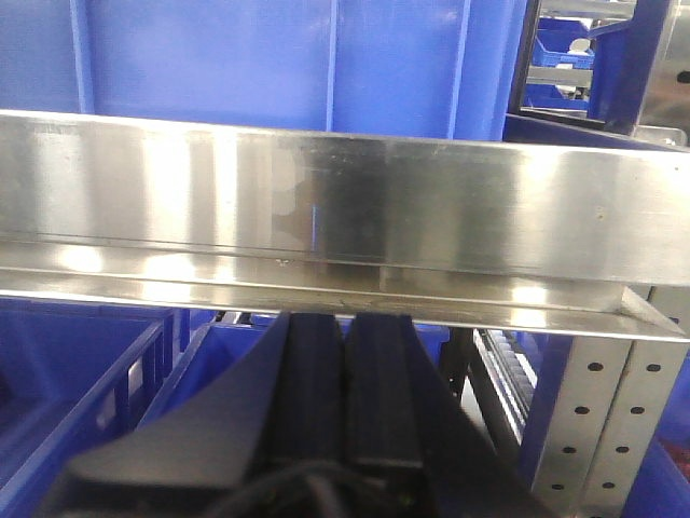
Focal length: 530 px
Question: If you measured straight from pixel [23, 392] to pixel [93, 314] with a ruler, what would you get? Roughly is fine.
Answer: about 0.18 metres

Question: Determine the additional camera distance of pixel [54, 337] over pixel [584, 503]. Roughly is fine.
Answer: about 0.36 metres

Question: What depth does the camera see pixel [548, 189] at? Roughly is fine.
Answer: about 0.26 metres

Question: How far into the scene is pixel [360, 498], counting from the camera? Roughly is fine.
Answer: about 0.07 metres

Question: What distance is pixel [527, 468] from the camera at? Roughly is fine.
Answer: about 0.50 metres

